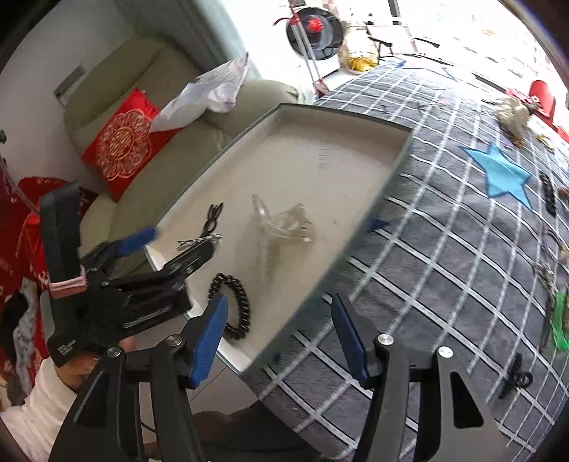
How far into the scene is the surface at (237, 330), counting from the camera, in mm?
Around 178 millimeters.
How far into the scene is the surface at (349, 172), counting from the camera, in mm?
Around 223 millimeters.
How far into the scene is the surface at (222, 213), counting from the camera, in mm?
Around 256 millimeters.
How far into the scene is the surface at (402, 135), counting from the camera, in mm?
Around 199 millimeters.
